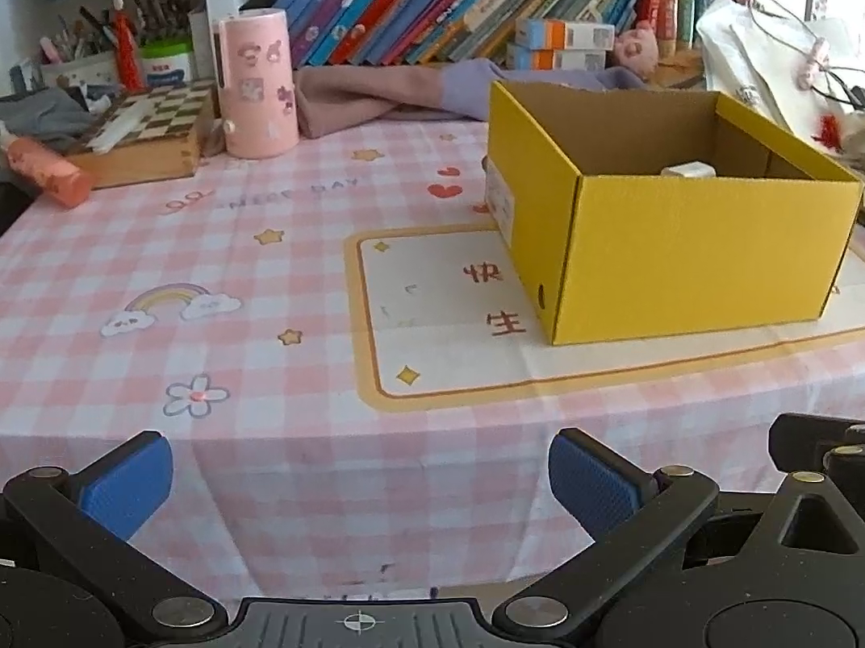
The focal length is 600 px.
Is the pink cylinder less than 40 mm in width? (Y/N) -> N
To get to the pink bottle, must the yellow cardboard box at pixel (x=691, y=243) move right or left in the picture? -> Left
For the yellow cardboard box at pixel (x=691, y=243) to reach the pink cylinder, which vertical direction in the image does it need to move? -> Up
Does the yellow cardboard box at pixel (x=691, y=243) lie farther from the camera than the pink bottle, or closer to it? -> Closer
To reach the yellow cardboard box at pixel (x=691, y=243), does the pink cylinder need to go left or right, judging by the image? -> Right
Which way, up or down in the image, would the yellow cardboard box at pixel (x=691, y=243) have to slide to end up at the chessboard box at pixel (x=147, y=134)? -> Up
Which way, left or right, should the chessboard box at pixel (x=147, y=134) be dragged across the image to reach the yellow cardboard box at pixel (x=691, y=243)? -> Right
Would getting the pink cylinder to the yellow cardboard box at pixel (x=691, y=243) involve moving it closer to the camera or farther from the camera? -> Closer
